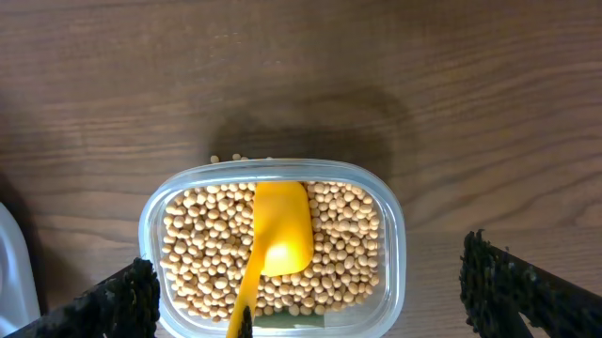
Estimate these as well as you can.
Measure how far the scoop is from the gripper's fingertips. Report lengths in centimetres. 8.6 cm
